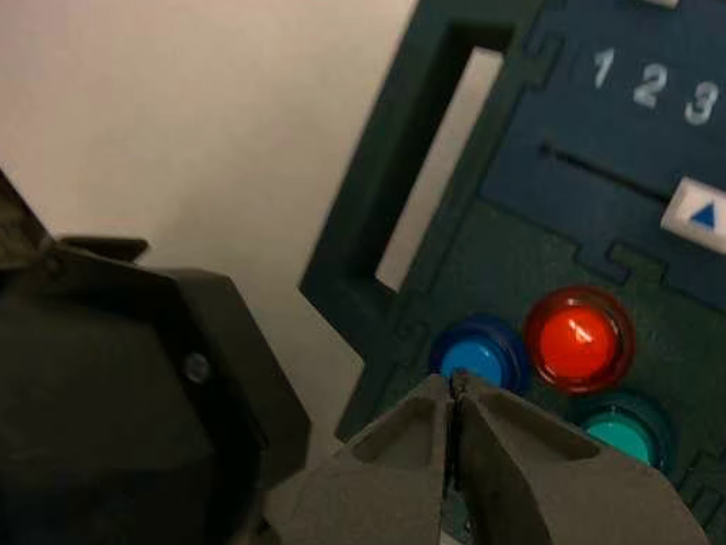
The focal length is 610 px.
Query: Locate the blue button and estimate the distance from the camera (centimeters). It may not be in the frame, in which case answer 'can't see it'.
Result: [479, 353], 18.5 cm
Query: Which one is more distant from the lens: point [568, 504] or point [80, 306]? Answer in a sentence.
Result: It would be point [80, 306].
